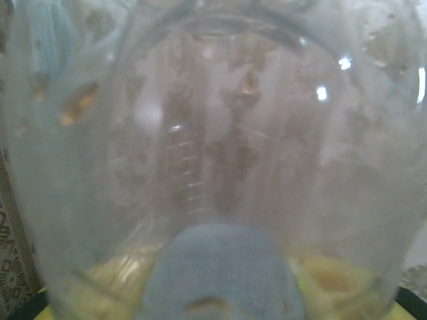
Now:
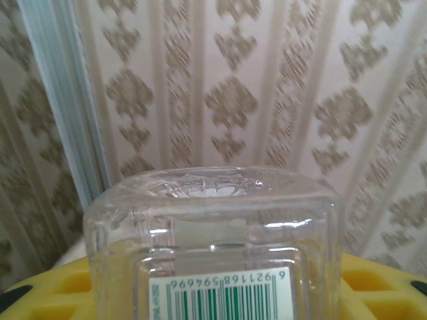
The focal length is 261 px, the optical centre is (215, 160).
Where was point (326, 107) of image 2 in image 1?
[331, 166]
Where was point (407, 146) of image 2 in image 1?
[416, 212]
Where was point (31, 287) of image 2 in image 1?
on the gripper
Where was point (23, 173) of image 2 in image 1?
[2, 217]
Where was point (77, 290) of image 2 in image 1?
on the gripper
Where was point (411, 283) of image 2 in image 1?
on the gripper
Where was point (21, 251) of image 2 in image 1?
out of view
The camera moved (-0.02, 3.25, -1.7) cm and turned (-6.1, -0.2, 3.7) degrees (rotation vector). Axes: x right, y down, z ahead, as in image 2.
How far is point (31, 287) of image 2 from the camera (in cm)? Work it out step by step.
Match in image 1: it moves with the camera, so can't triangulate
Depth by eye: about 6.3 cm
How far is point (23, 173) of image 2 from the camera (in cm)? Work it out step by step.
Match in image 1: (2, 217)
Lens distortion: small
With the camera's turn undone = (2, 217) rotated by (6.1, 0.2, -3.7) degrees = (11, 202)
Shift in y = 202 - 173 = 29 px
Pixels from centre = 202 - 160 = 42 px
Depth = (focal length * move down - pixels from centre * move ahead) / shift = (261 * 3.25 - 42 * (-1.7)) / 29 = (848.25 - (-71.4)) / 29 = 919.65 / 29 = 31.7 cm
